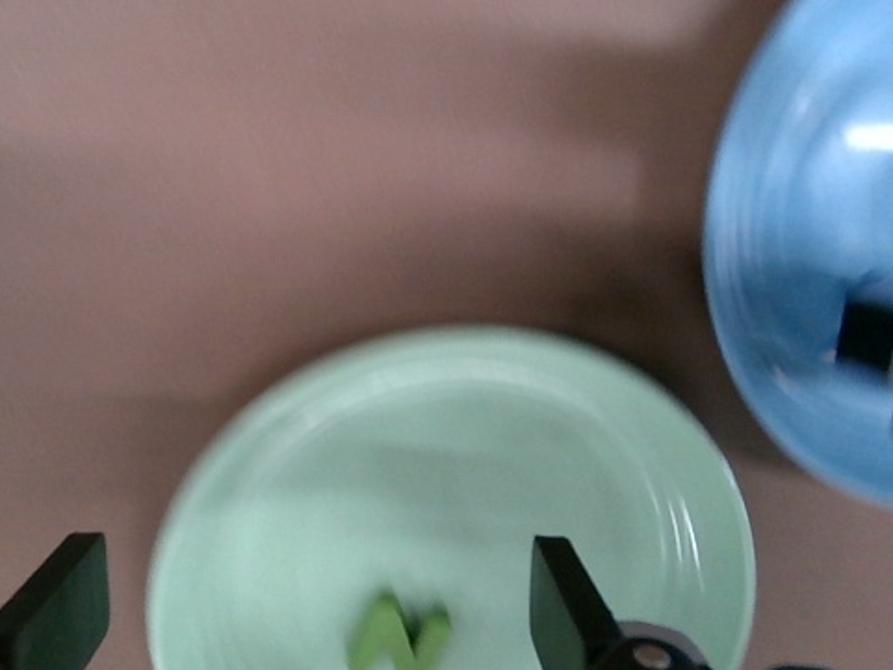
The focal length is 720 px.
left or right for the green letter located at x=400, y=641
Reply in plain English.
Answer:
To center on the green letter located at x=400, y=641, the arm must translate right.
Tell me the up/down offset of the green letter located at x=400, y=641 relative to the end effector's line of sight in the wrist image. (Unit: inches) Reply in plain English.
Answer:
In the gripper frame, the vertical correction needed to align with the green letter located at x=400, y=641 is 2.4 inches down.
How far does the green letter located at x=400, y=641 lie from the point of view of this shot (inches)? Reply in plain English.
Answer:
The green letter located at x=400, y=641 is at a depth of 9.8 inches.
